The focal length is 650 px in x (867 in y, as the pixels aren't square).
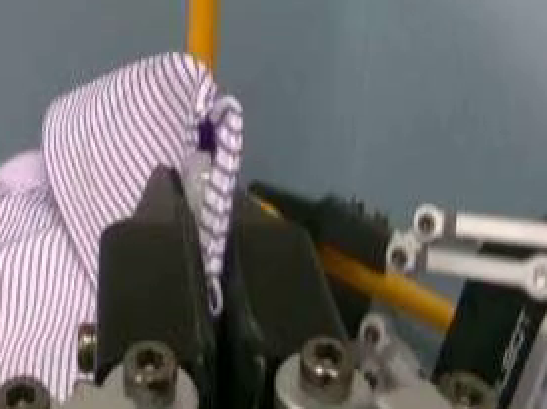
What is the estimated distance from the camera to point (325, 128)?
2.377 feet

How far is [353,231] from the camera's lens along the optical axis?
0.276 metres

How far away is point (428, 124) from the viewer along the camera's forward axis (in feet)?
2.066

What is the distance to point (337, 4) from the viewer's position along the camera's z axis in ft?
2.260

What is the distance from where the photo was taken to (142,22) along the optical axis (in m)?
0.595

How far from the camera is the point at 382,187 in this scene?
0.688 meters

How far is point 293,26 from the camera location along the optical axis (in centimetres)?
67.6

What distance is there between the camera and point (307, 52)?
692 mm
